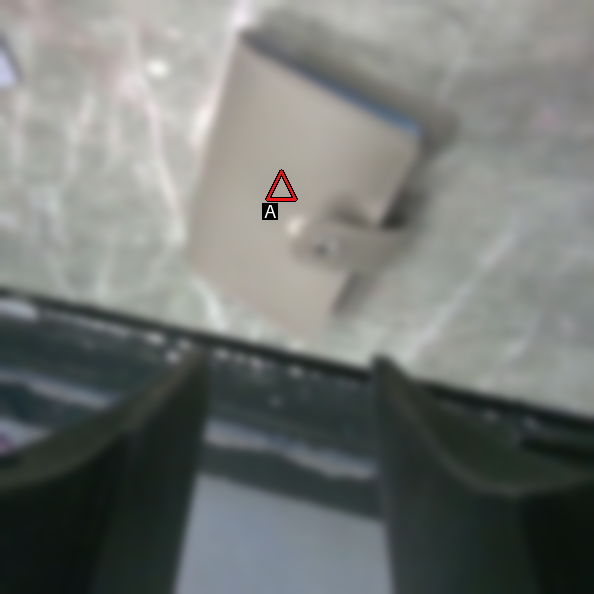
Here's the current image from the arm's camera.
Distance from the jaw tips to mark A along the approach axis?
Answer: Approx. 7.9 centimetres.
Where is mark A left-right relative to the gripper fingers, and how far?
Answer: 0.4 centimetres to the left, more or less.
